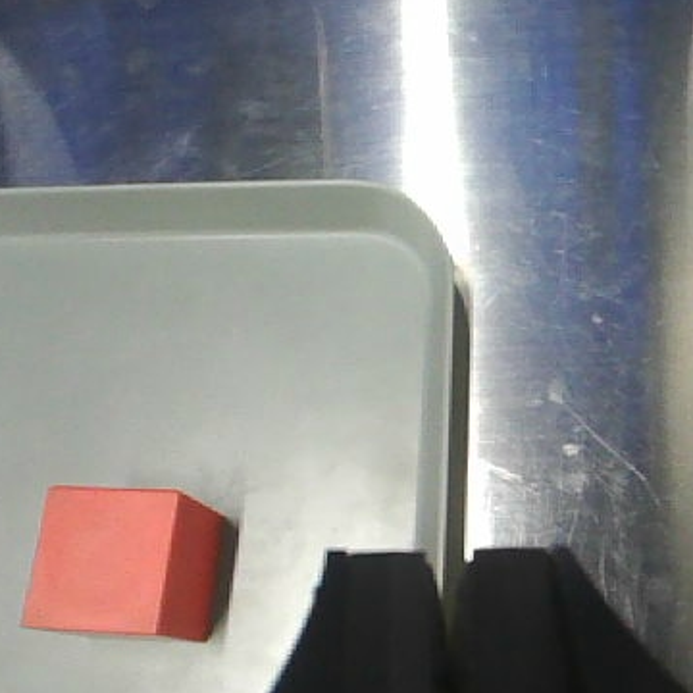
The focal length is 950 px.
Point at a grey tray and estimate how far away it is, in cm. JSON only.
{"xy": [231, 345], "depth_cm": 29.4}
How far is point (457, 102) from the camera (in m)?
0.317
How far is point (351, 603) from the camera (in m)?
0.101
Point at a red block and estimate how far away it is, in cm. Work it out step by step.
Location: (126, 561)
Opposite edges: (37, 554), (216, 567)
Apparent size = √((216 − 37)² + (567 − 554)²) = 179 px
True size ≈ 4.6 cm
Distance from the camera = focal length × true size ÷ apparent size = 950 × 4.6 ÷ 179 = 24.4 cm
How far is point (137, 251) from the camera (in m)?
0.308
